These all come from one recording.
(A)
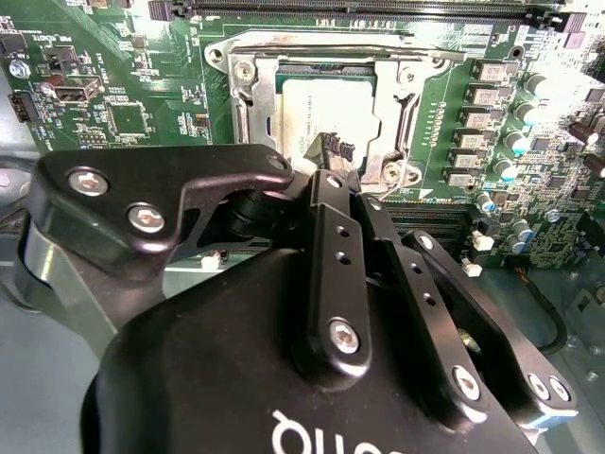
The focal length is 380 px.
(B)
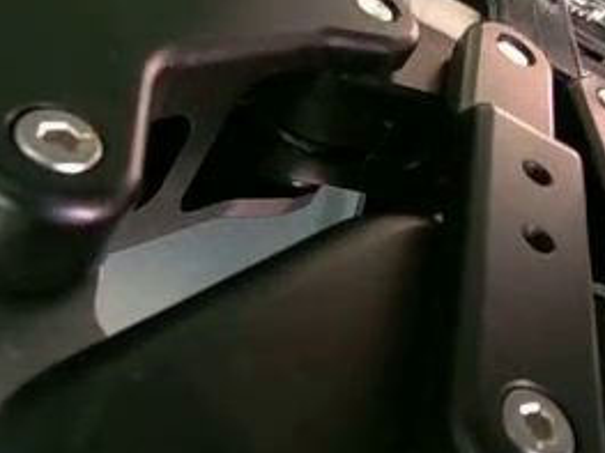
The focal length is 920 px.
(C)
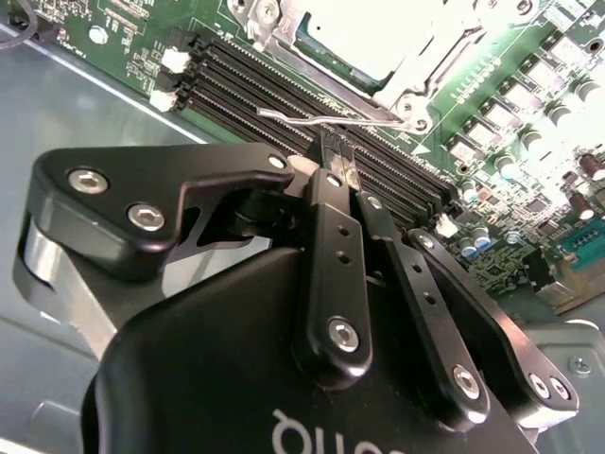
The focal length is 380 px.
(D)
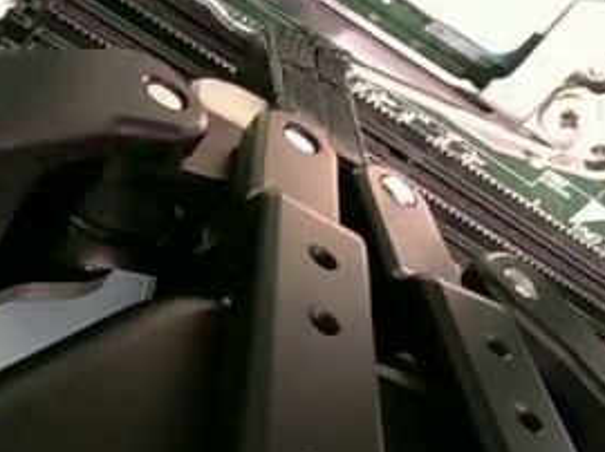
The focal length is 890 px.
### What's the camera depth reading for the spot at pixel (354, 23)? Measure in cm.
15.4

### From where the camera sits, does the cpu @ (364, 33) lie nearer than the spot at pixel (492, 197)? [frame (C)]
yes

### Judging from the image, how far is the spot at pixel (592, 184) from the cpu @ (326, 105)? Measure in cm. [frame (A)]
14.9

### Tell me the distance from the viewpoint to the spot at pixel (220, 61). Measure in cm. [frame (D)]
16.2

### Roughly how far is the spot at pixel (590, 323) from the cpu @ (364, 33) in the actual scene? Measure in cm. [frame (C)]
17.1

